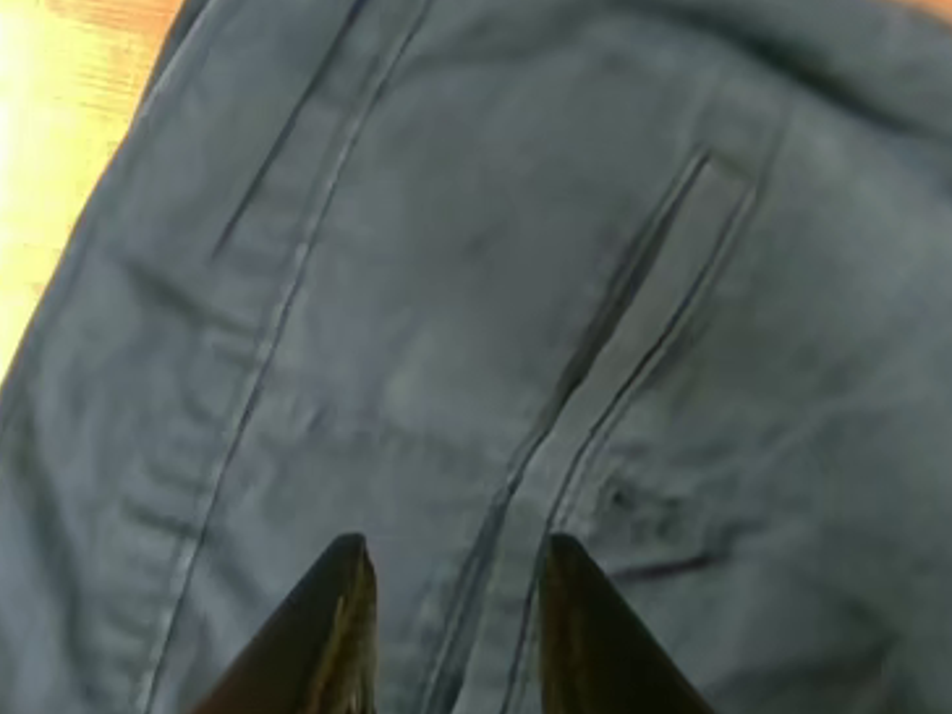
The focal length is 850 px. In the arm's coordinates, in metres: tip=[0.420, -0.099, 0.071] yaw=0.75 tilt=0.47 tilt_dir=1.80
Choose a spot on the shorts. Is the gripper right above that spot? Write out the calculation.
Shorts: at (725, 328)
Spot straight below the gripper: (360, 418)
Offset right in the image ≈ 0.085 m
Offset up in the image ≈ 0.016 m
Image right, in the arm's axes = (cos(yaw), sin(yaw)) = (cos(0.75), sin(0.75)) = (0.732, 0.682)
Image up, in the arm's axes = (-sin(yaw), cos(yaw)) = (-0.682, 0.732)
Move = offset right × image right + offset up × image up = 0.085 × (0.732, 0.682) + 0.016 × (-0.682, 0.732) = (0.051, 0.070) m
New position = tip + move = (0.420, -0.099) + (0.051, 0.070) = (0.471, -0.029) m
Length of the move = √(0.051² + 0.070²) = 0.087 m
Lined up (within 0.02 m)? 0.087 ≥ 0.02, so no
